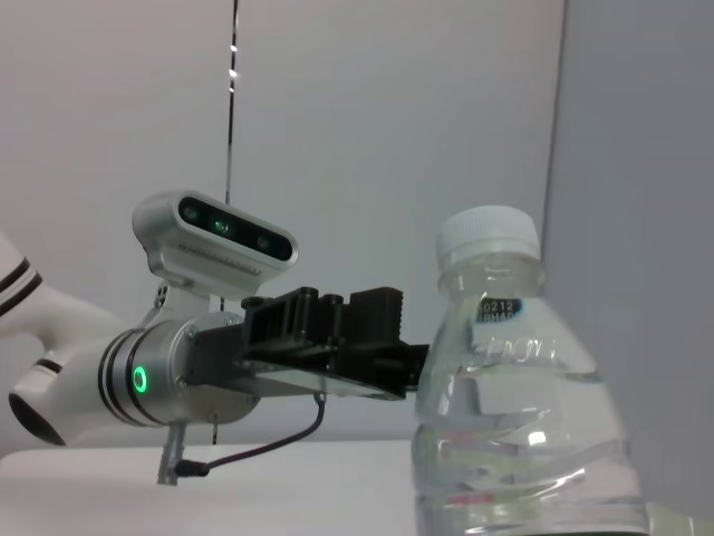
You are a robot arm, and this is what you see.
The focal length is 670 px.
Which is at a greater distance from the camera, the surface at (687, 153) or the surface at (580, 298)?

the surface at (580, 298)

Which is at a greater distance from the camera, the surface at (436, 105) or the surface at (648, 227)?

the surface at (436, 105)

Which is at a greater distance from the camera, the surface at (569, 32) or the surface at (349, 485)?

the surface at (569, 32)

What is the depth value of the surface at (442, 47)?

81.5 centimeters

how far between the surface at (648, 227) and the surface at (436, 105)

28.7 centimeters

